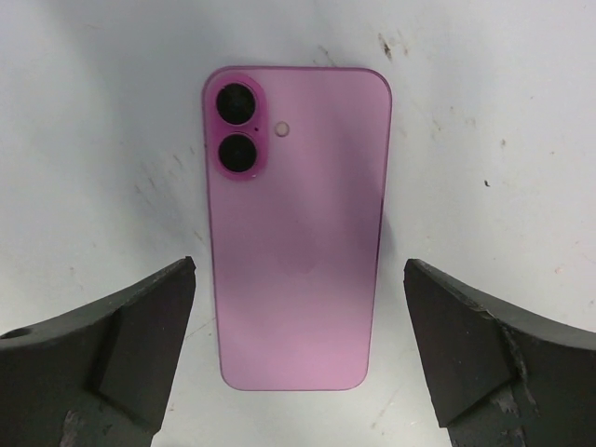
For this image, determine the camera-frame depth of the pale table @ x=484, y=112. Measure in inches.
5.8 in.
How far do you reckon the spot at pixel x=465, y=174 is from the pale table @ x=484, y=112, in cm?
2.6 cm.
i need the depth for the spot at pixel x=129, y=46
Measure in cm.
13.7 cm.
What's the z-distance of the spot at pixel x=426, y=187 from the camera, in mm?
157 mm.
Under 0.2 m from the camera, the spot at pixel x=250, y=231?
Yes.
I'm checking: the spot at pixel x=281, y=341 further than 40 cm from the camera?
No.
